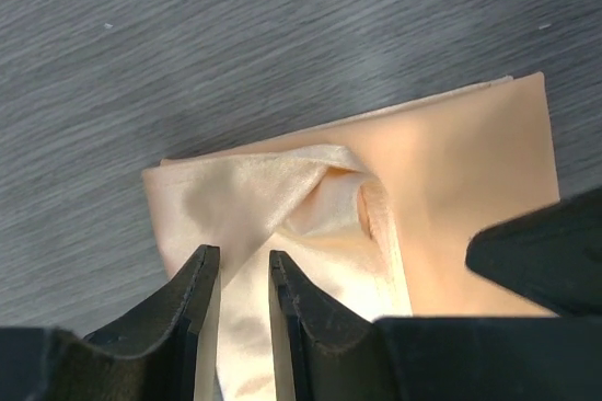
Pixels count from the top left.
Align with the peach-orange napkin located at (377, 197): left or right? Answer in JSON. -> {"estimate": "right"}
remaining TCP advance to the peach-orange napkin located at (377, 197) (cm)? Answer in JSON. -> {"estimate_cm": 3.0}
